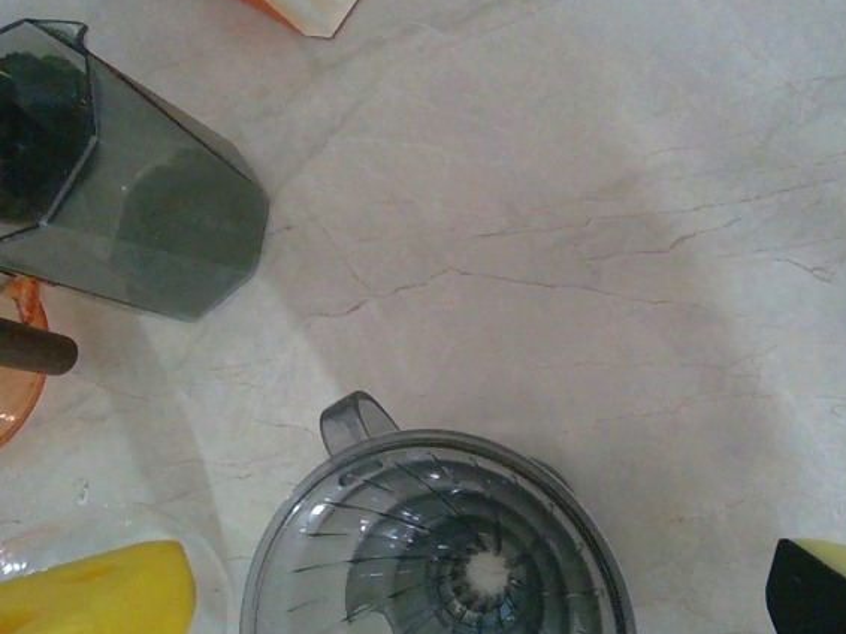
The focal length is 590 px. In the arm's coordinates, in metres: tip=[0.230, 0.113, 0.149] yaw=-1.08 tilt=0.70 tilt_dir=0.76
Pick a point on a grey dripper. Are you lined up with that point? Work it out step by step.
Grey dripper: at (441, 579)
Going straight down, the gripper lands at: (537, 527)
Offset right in the image ≈ -0.043 m
Offset up in the image ≈ -0.023 m
Image right, in the arm's axes = (cos(yaw), sin(yaw)) = (cos(-1.08), sin(-1.08)) = (0.471, -0.882)
Image up, in the arm's axes = (-sin(yaw), cos(yaw)) = (0.882, 0.471)
Move = offset right · image right + offset up · image up = -0.043 · (0.471, -0.882) + (-0.023) · (0.882, 0.471) = (-0.041, 0.027) m
Target = tip + move = (0.230, 0.113) + (-0.041, 0.027) = (0.189, 0.140) m
Distance to move = √((-0.041)² + 0.027²) = 0.049 m
Lined up (within 0.02 m)? 0.049 ≥ 0.02, so no
